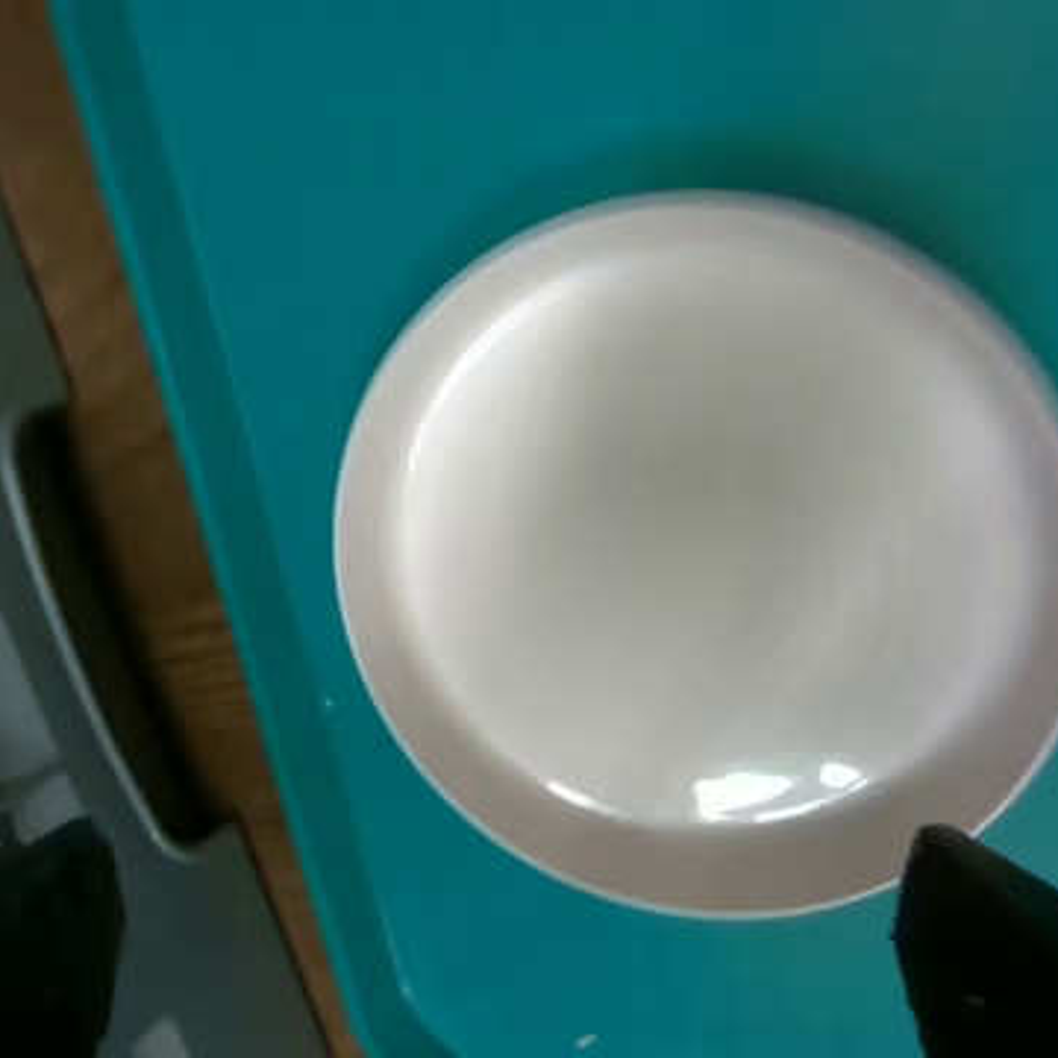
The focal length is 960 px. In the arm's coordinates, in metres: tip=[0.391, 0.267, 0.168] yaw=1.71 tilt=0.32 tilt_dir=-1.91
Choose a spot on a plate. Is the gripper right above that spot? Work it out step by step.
Plate: at (721, 545)
Going straight down, the gripper lands at: (690, 489)
Gap right in the picture ≈ 0.008 m
Gap up in the picture ≈ -0.014 m
Picture right, in the arm's axes = (cos(yaw), sin(yaw)) = (cos(1.71), sin(1.71)) = (-0.139, 0.990)
Picture up, in the arm's axes = (-sin(yaw), cos(yaw)) = (-0.990, -0.139)
Move = gap right × picture right + gap up × picture up = 0.008 × (-0.139, 0.990) + (-0.014) × (-0.990, -0.139) = (0.013, 0.010) m
Goal = tip + move = (0.391, 0.267) + (0.013, 0.010) = (0.404, 0.277) m
Length of the move = √(0.013² + 0.010²) = 0.016 m
Lined up (within 0.02 m)? 0.016 < 0.02, so yes
